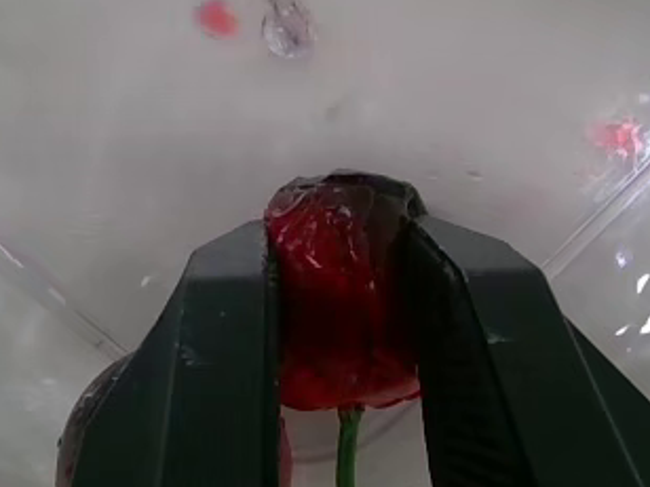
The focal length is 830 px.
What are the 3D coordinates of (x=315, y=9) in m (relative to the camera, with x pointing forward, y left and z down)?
(0.101, 0.001, -0.029)

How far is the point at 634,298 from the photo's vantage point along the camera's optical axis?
0.117 m

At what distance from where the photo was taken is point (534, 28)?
104mm

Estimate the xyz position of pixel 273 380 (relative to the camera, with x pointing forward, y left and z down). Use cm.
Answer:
(6.7, 0.4, 1.1)

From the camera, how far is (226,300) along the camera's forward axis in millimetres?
76

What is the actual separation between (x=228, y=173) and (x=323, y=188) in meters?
0.014

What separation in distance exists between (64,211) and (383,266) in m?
0.045

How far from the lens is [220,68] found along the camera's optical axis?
0.103 meters

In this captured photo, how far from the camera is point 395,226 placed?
9.7 cm

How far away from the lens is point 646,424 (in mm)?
67

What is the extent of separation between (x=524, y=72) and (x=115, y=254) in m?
0.059

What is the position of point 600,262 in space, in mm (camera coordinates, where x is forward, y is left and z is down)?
(115, -37, 2)

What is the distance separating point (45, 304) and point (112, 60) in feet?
0.117

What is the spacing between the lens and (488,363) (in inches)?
2.70

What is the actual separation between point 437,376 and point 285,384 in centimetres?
2.0

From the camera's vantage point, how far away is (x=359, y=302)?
0.093 m

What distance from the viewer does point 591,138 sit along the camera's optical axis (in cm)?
11.0

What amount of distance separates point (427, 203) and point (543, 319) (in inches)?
1.54

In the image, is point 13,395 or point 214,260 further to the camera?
point 13,395
